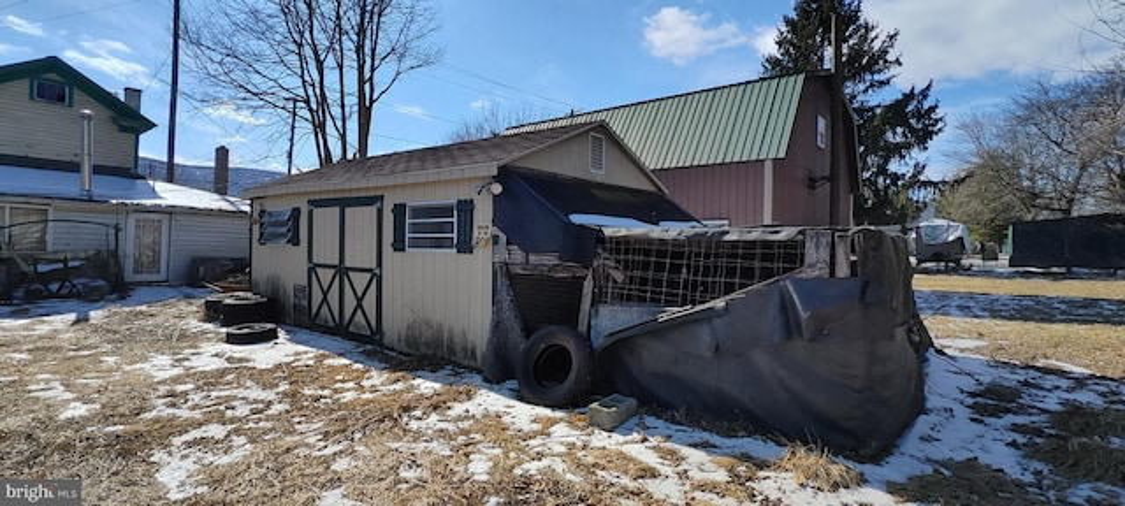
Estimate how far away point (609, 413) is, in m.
4.438
